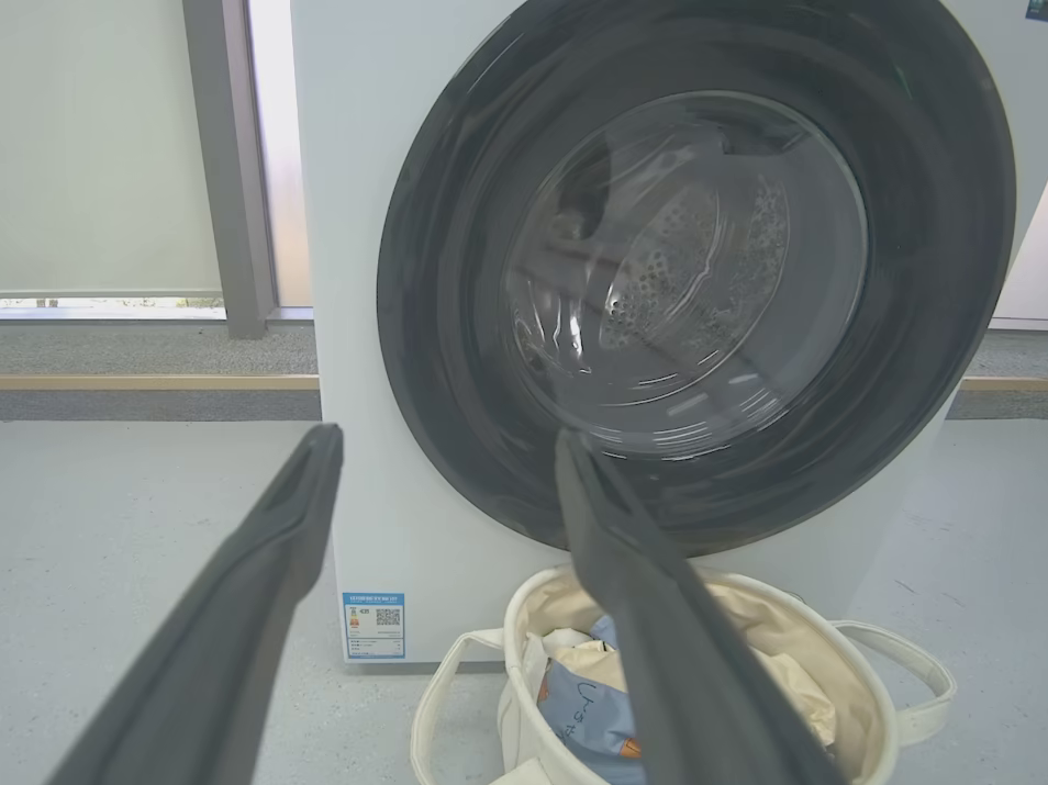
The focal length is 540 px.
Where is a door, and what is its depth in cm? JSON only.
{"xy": [695, 273], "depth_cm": 45.9}
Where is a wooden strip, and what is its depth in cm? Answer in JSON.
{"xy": [36, 382], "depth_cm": 119.8}
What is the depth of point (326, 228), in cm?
40.8
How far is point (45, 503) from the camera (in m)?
0.926
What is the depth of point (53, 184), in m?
1.161
